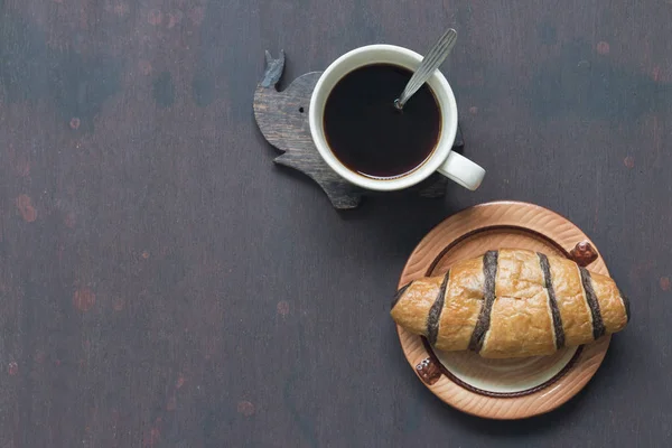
### Estimate the round wooden plate at <501, 374>'s real width, not how big it looks in the image. Roughly is fine.
Best guess: 14cm.

### Estimate the white coffee cup's real width, not how big it looks in the image. Roughly is fine.
Best guess: 8cm.

### How far does the camera sit from the elephant-shaped wooden coaster at <299, 139>? Roughly is fine.
75cm, roughly.

